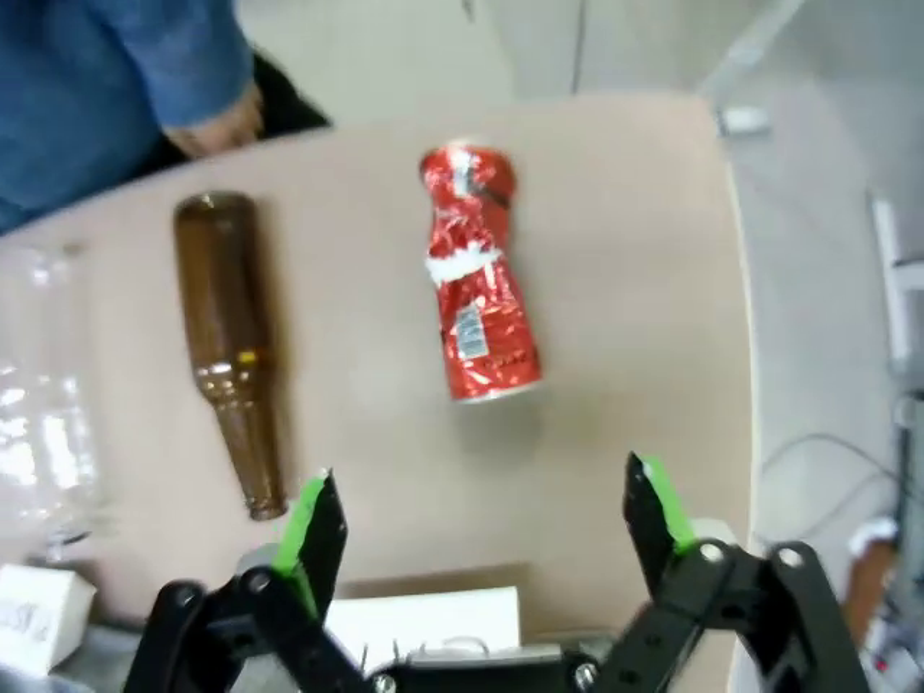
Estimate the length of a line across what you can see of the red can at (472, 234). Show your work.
Physical size ~ 13.0 cm
Opposite edges: (460, 143), (494, 398)
Size in the image = sqrt((494 - 460)**2 + (398 - 143)**2) = 257 px
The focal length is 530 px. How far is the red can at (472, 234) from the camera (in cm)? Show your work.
Distance = focal length * physical size / size in the image = 530 * 13.0 / 257 = 26.8 cm
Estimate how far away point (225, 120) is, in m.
0.393
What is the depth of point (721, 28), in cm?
103.3
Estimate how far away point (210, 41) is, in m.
0.298
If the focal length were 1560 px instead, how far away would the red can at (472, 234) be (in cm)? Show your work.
Distance = focal length * physical size / size in the image = 1560 * 13.0 / 257 = 78.9 cm
